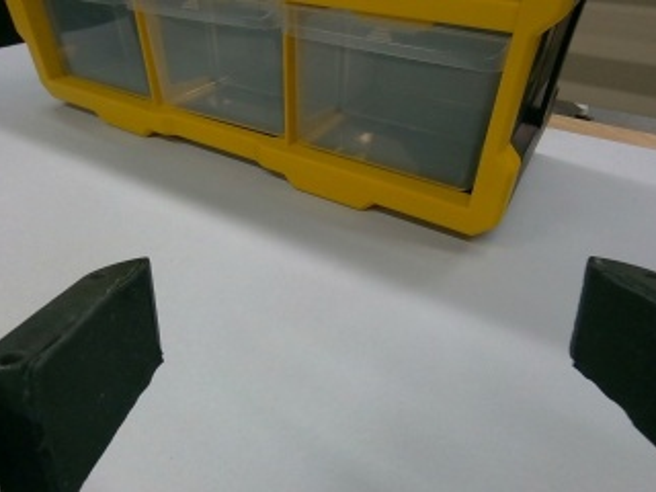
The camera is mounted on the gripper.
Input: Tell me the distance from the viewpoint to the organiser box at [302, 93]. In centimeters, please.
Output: 26.4 cm.
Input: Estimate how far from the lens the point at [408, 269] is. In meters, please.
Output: 0.228 m.
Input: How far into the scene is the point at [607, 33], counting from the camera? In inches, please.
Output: 43.7 in.
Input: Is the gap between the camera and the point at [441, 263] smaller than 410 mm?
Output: Yes.
